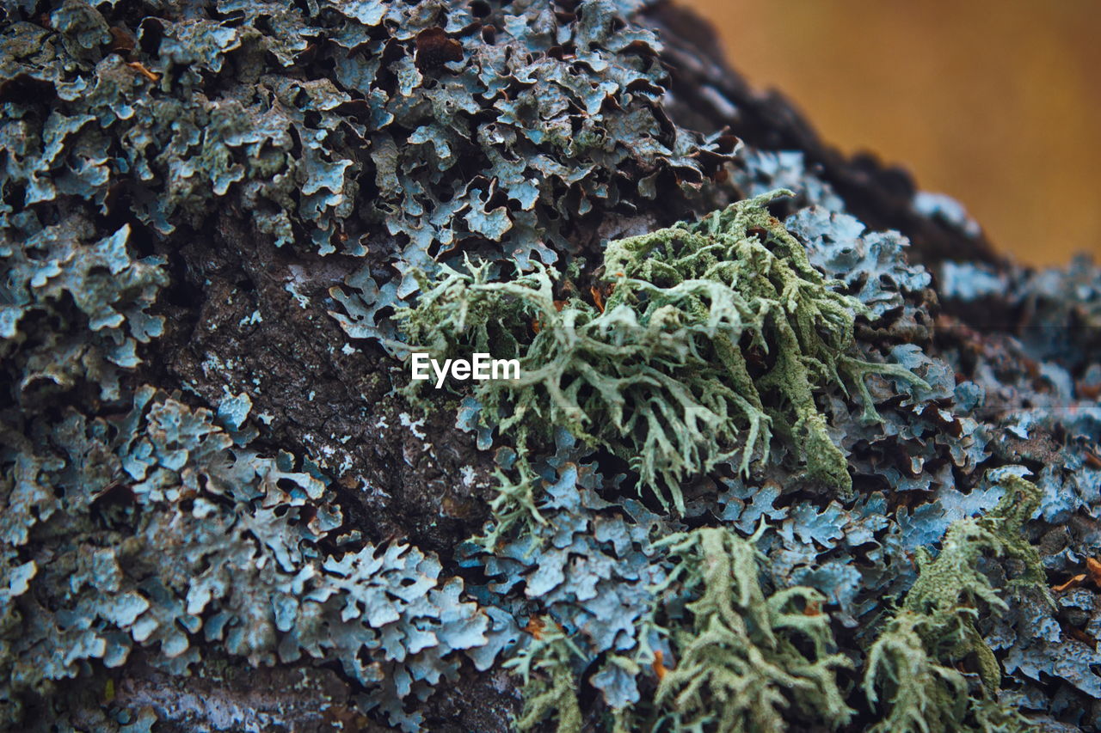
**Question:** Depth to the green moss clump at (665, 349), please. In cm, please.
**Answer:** 9.0 cm

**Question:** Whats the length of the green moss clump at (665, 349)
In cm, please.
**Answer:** 5.5 cm

